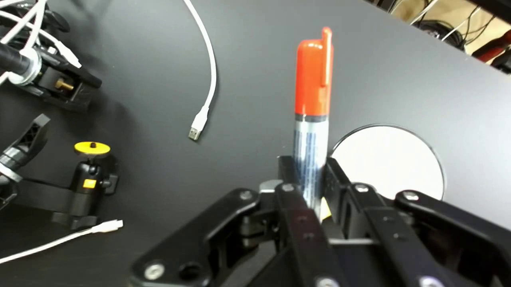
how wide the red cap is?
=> about 1.7 centimetres
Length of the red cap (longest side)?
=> about 3.7 centimetres
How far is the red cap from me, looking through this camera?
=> about 14.2 centimetres
